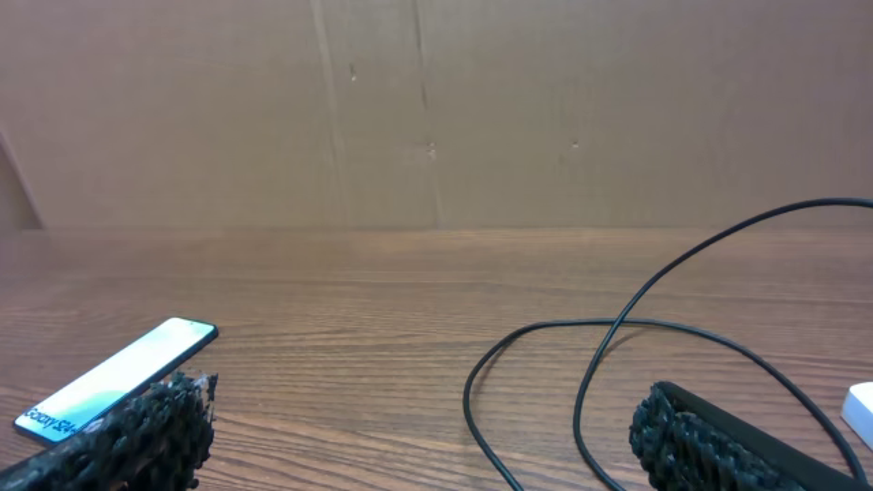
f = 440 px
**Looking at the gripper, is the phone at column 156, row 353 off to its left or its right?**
Left.

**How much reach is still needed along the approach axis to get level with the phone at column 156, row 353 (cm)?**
27.3 centimeters.

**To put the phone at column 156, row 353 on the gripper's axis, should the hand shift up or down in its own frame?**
Down.

